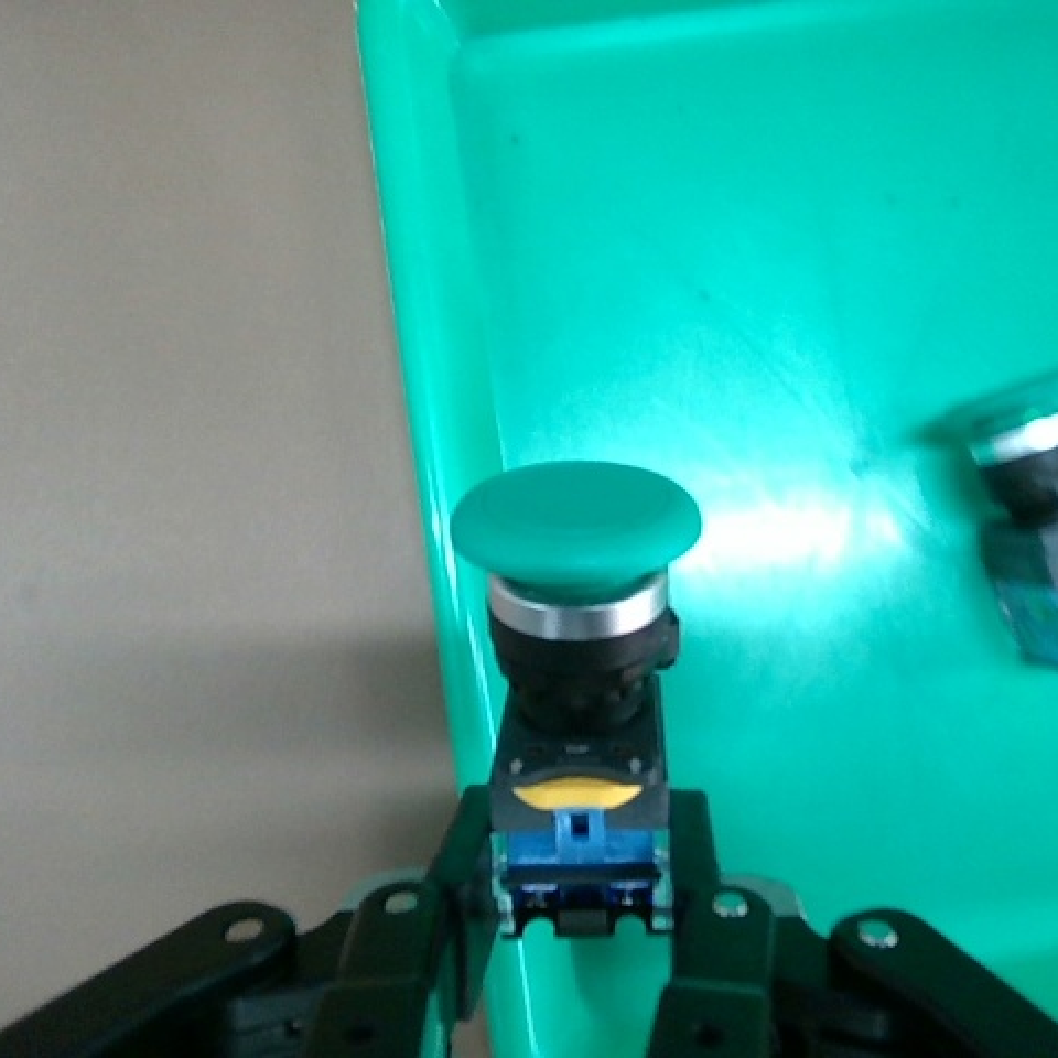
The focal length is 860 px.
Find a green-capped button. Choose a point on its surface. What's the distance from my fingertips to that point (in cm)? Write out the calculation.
Where the fingertips would meet: pixel (590, 843), depth ≈ 16.4 cm
Green-capped button: pixel (576, 530), depth ≈ 11.8 cm
Forward = object depth − fingertip depth = 11.8 − 16.4 = -4.6 cm
Right of the fingertips ≈ 0.1 cm
Down from the fingertips ≈ -6.0 cm
Distance = √(forward² + right² + down²) = √((-4.6)² + 0.1² + (-6.0)²) = 7.6 cm
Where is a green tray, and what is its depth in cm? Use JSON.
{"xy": [713, 243], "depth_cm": 25.7}
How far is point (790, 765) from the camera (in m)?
0.25
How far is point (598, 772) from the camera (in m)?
0.12
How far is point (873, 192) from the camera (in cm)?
26.0
